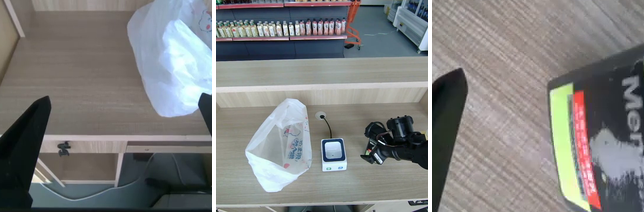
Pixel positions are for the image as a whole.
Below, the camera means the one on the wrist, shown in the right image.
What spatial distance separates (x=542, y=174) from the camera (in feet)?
0.609

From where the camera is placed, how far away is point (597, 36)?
0.582 ft

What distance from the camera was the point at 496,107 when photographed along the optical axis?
0.593 feet

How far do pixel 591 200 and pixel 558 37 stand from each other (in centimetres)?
9.0

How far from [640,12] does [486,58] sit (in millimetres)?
83

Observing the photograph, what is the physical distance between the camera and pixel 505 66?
178 millimetres

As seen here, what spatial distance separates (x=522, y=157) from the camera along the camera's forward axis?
184 mm

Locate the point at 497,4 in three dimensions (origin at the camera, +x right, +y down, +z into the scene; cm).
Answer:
(-1.9, -5.1, 17.5)

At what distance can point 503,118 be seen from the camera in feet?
0.595

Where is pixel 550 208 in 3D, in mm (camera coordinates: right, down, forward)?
(7, 54, 188)

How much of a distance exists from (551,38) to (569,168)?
7.2 centimetres

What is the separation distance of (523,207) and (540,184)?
15 millimetres

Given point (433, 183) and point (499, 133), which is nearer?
point (433, 183)

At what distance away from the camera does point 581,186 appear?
4.94 inches

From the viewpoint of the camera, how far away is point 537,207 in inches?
7.39
